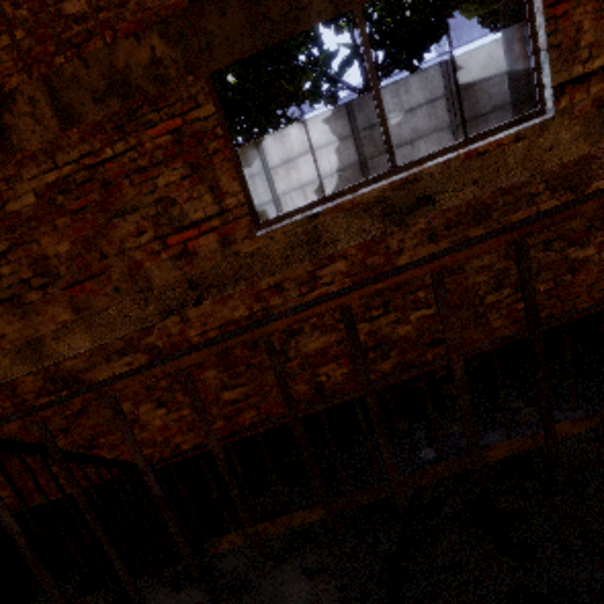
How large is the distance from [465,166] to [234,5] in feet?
9.43

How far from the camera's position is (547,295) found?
679 centimetres

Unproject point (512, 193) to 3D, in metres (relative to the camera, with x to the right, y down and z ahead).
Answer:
(1.75, -0.85, 6.43)

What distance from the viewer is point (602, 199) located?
2.01 meters

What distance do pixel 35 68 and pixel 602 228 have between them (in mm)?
5079

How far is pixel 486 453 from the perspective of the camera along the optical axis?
5271mm

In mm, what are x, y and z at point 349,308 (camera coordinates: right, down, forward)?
(122, 33, 1982)

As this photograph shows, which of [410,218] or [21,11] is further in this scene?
[410,218]

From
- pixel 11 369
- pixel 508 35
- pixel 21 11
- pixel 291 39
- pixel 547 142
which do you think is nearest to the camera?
pixel 21 11

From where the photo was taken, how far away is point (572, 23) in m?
6.13

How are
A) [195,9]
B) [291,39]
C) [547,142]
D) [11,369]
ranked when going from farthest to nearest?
[291,39] → [547,142] → [11,369] → [195,9]

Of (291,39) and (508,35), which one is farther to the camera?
(291,39)

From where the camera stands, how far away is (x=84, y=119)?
4035 millimetres

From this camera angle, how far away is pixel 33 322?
5.86 meters

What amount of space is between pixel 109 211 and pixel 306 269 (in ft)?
6.01

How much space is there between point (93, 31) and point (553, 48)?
364cm

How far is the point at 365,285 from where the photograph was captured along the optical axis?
1963mm

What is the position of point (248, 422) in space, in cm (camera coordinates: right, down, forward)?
(-55, 125, 658)

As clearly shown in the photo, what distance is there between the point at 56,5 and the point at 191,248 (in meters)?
2.10

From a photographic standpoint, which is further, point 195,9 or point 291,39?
point 291,39

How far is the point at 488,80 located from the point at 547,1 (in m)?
17.5

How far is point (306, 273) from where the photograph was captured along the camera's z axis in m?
6.26

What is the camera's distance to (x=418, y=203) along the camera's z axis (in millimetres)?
6287
